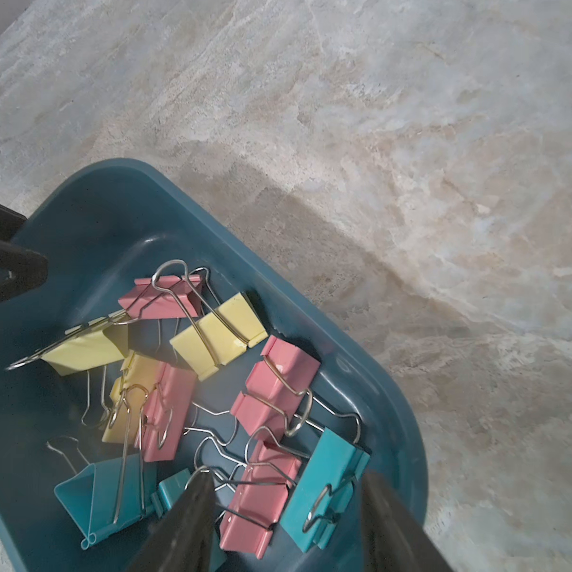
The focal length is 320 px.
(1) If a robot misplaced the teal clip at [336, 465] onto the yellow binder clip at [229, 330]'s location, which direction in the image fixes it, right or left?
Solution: right
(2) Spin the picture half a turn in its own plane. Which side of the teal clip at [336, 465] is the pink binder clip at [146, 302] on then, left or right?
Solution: right
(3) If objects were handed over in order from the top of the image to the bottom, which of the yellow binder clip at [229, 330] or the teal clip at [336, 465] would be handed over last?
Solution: the teal clip
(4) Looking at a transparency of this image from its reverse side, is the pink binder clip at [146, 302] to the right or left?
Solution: right
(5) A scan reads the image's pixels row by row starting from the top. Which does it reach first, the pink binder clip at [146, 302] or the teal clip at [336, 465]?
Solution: the pink binder clip
